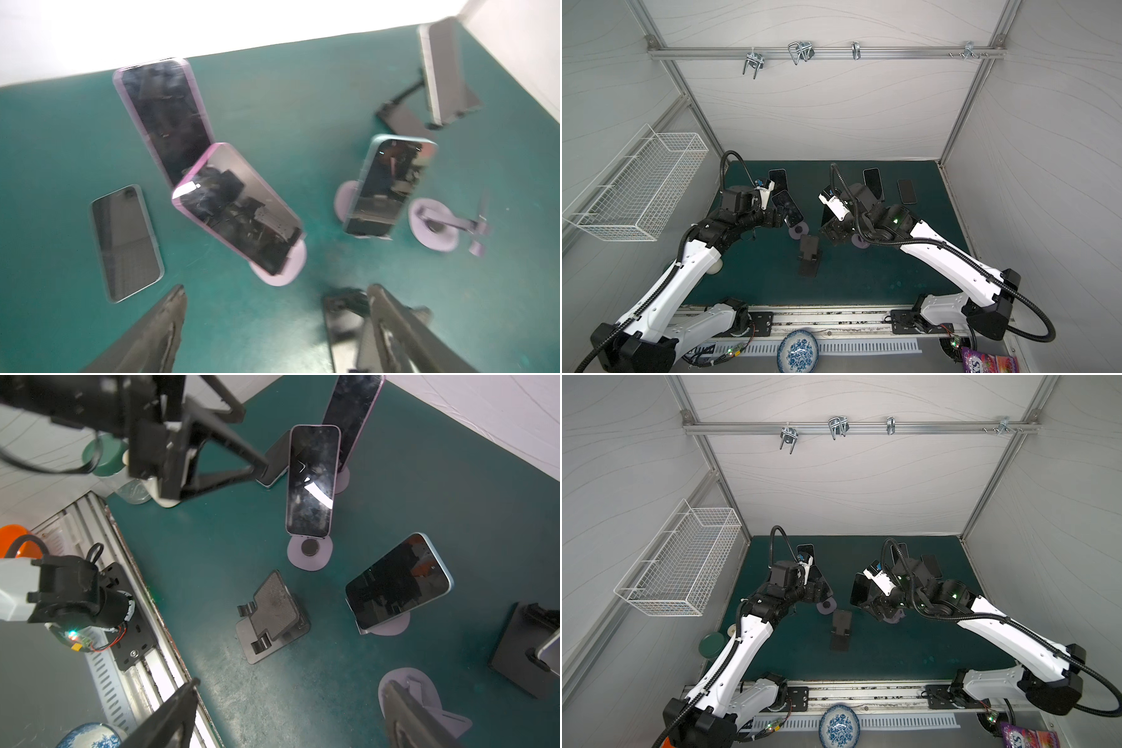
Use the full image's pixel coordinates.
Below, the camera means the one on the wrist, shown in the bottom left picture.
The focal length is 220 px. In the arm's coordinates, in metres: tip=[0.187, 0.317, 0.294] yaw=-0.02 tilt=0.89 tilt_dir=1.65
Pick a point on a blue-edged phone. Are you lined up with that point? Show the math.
Blue-edged phone: at (398, 582)
Going straight down, the gripper lands at: (311, 678)
Gap right in the picture: about 0.115 m
Gap up in the picture: about 0.101 m
Picture right, in the arm's axes = (cos(yaw), sin(yaw)) = (cos(-0.02), sin(-0.02)) = (1.000, -0.020)
Picture up, in the arm's axes = (-sin(yaw), cos(yaw)) = (0.020, 1.000)
Move = gap right * picture right + gap up * picture up = 0.115 * (1.000, -0.020) + 0.101 * (0.020, 1.000) = (0.117, 0.099) m
Target = tip + move = (0.187, 0.317) + (0.117, 0.099) = (0.304, 0.416) m
Distance to move = sqrt(0.117^2 + 0.099^2) = 0.153 m
Lined up (within 0.02 m)? 0.153 >= 0.02, so no
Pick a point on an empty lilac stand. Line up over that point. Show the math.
Empty lilac stand: at (425, 695)
Going straight down, the gripper lands at: (311, 678)
Gap right in the picture: about 0.160 m
Gap up in the picture: about -0.023 m
Picture right, in the arm's axes = (cos(yaw), sin(yaw)) = (cos(-0.02), sin(-0.02)) = (1.000, -0.020)
Picture up, in the arm's axes = (-sin(yaw), cos(yaw)) = (0.020, 1.000)
Move = gap right * picture right + gap up * picture up = 0.160 * (1.000, -0.020) + (-0.023) * (0.020, 1.000) = (0.160, -0.026) m
Target = tip + move = (0.187, 0.317) + (0.160, -0.026) = (0.347, 0.291) m
Distance to move = sqrt(0.160^2 + (-0.026)^2) = 0.162 m
Lined up to begin with (within 0.02 m)? 0.162 >= 0.02, so no
